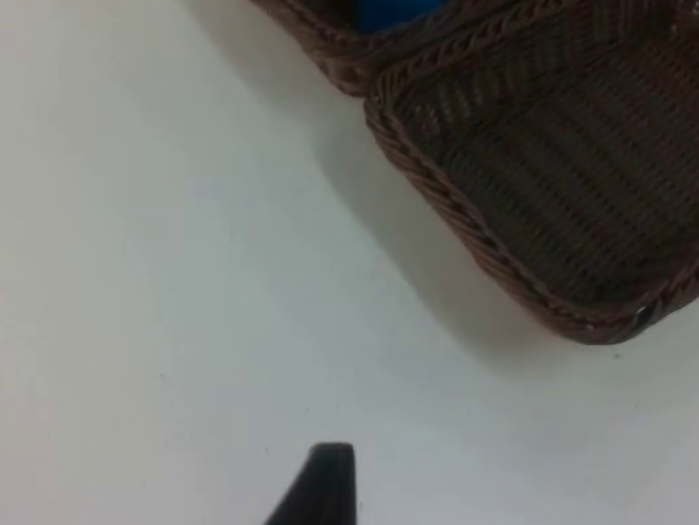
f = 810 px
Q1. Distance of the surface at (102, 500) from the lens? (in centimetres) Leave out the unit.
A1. 37.7

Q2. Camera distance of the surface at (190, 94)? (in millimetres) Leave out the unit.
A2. 505

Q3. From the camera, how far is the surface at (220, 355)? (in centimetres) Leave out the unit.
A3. 41.7

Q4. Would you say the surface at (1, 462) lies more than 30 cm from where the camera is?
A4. Yes

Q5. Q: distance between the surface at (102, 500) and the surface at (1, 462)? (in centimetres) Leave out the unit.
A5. 5.1

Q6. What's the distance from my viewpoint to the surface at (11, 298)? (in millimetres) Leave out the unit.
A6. 428

